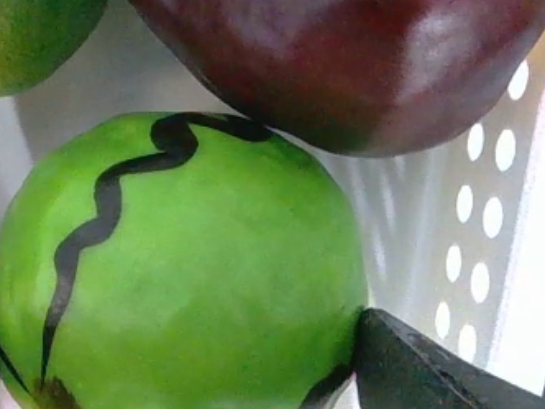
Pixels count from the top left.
From the camera's viewpoint, the farther of point (496,222) and point (383,408) is point (496,222).
Taking depth into account, point (240,189) and point (458,189) are 0.075 m apart.
Point (278,2) has a depth from the camera of 0.122 m.
Point (166,245) is at a depth of 0.115 m.
A straight line from point (166,245) to point (496,222) would be 0.078 m long.
